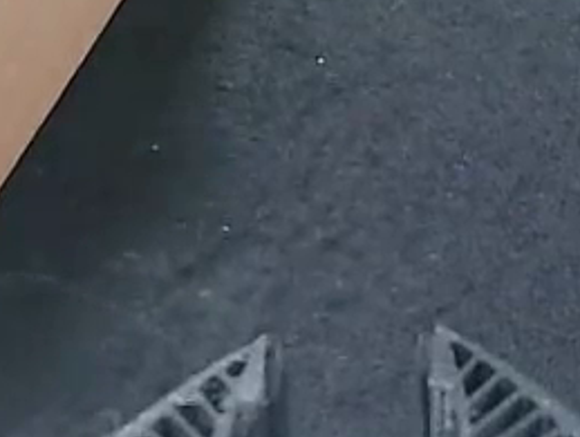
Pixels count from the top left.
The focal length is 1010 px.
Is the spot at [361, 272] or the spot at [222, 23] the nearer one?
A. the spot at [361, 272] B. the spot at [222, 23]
A
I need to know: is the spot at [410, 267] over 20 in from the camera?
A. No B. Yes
A
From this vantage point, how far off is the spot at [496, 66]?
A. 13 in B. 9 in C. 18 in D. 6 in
A
